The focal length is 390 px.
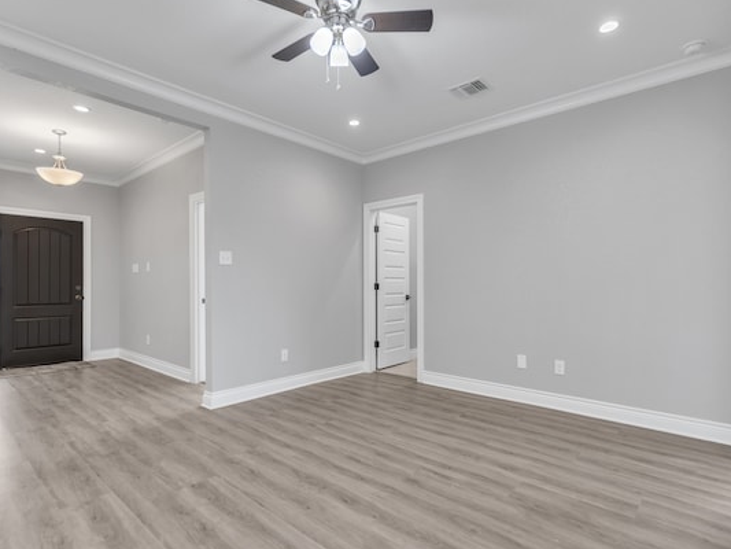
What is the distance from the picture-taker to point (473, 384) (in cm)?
426

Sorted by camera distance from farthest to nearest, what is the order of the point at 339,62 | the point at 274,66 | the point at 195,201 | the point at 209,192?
the point at 195,201 > the point at 209,192 > the point at 274,66 > the point at 339,62

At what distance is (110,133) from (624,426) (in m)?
5.96

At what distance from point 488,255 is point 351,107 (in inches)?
80.9

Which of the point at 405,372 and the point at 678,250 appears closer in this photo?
the point at 678,250

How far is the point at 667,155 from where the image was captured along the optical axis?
125 inches

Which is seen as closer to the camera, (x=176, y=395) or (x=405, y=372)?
(x=176, y=395)

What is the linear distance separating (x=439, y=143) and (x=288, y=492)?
3.84m

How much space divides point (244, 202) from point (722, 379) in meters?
4.31

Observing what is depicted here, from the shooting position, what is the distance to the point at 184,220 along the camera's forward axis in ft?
16.2

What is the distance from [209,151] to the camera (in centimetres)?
381

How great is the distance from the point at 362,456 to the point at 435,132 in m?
3.47

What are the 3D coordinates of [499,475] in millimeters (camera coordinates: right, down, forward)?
(827, 1240, 2444)

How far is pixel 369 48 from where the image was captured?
2.86 metres

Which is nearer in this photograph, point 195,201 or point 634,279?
point 634,279

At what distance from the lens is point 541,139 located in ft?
12.6

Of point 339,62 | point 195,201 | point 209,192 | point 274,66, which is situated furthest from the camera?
point 195,201

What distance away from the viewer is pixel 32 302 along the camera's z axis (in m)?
5.73

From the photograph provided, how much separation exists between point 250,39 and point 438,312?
3.22m

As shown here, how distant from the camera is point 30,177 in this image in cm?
572

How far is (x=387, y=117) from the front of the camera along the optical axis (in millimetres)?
4096

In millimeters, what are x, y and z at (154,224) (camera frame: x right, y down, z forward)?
(-3000, -709, 5561)

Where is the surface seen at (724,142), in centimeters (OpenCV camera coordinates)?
(264, -97, 294)
